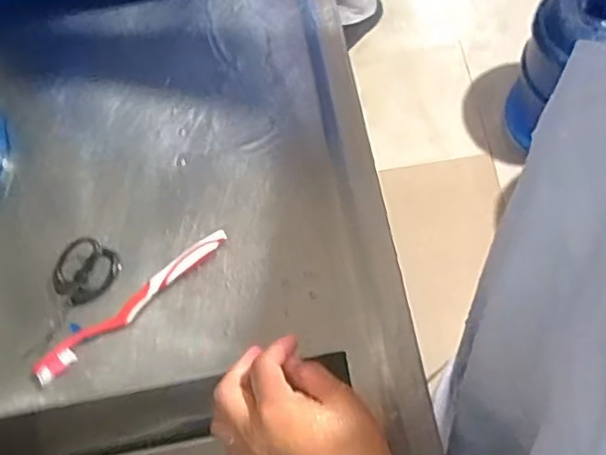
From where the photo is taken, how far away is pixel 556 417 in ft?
0.903

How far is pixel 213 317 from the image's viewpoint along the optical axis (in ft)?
1.784

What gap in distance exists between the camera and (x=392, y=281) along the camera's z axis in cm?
54.0

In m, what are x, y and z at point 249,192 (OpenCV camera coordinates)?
(-0.047, -0.031, 0.581)

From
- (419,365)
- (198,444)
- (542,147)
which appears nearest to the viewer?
(542,147)

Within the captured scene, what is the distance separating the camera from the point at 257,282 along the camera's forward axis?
21.79 inches

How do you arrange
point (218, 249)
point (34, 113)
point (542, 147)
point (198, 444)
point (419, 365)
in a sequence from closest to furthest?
point (542, 147) < point (419, 365) < point (218, 249) < point (34, 113) < point (198, 444)

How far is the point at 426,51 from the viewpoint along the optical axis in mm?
1702

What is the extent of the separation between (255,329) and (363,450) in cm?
20.3

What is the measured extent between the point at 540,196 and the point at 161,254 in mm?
359

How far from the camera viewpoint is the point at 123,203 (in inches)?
23.48

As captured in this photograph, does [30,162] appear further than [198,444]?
No

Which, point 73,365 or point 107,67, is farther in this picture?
point 107,67

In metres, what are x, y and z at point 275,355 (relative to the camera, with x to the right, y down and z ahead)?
(-0.017, 0.085, 0.414)

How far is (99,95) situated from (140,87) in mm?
40

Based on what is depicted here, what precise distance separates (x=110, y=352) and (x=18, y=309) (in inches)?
3.85

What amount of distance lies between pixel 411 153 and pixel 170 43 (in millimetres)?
989

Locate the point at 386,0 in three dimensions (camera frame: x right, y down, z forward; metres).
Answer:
(0.231, -0.614, 1.716)

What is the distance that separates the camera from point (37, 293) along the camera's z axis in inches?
22.46

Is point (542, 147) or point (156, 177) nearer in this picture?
point (542, 147)

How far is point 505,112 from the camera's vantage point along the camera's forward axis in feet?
5.220

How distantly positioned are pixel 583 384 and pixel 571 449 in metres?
0.030

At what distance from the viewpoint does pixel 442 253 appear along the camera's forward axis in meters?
1.491
